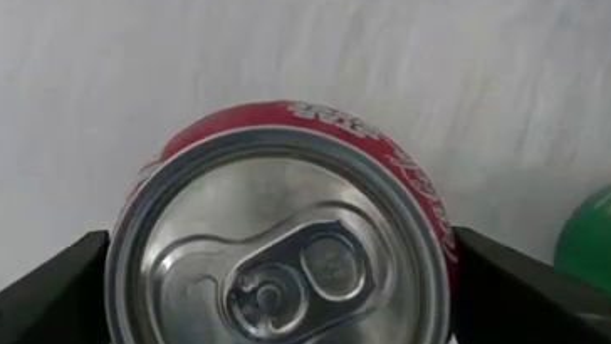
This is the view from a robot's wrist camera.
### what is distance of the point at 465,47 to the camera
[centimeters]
approximately 20.6cm

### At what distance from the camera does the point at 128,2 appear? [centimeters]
approximately 21.2cm

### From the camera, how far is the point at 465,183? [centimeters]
approximately 20.6cm

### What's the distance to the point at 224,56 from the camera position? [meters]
approximately 0.211m

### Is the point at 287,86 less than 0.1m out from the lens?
no

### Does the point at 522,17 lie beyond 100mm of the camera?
yes

